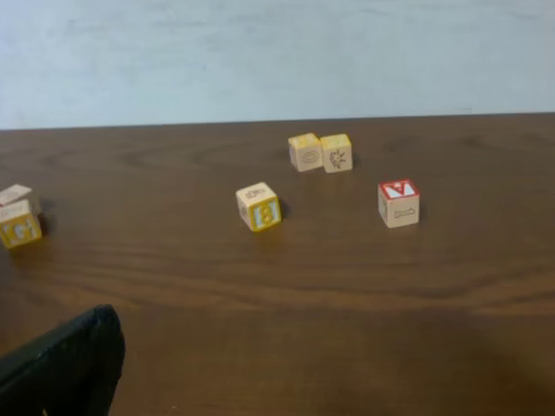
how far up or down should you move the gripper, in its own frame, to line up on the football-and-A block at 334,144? 95 millimetres down
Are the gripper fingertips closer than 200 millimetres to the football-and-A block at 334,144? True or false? false
